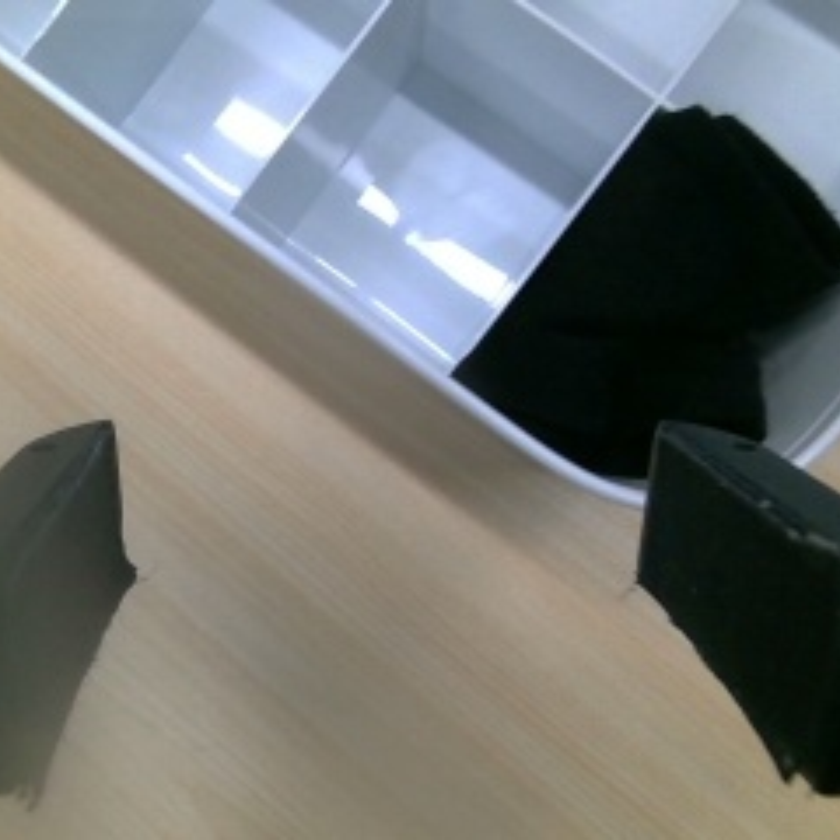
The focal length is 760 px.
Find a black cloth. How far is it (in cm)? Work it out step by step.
Position in the image: (701, 250)
Edge pixels: (571, 229), (758, 375)
Size in pixels = sqrt((758 - 571)^2 + (375 - 229)^2) = 237 px
Real size: about 5.3 cm
Distance from the camera = focal length * real size / size in pixels = 760 * 5.3 / 237 = 17.0 cm
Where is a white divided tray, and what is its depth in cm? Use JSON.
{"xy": [393, 134], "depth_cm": 22.2}
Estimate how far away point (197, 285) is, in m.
0.228
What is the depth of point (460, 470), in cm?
22.1
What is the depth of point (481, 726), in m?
0.221
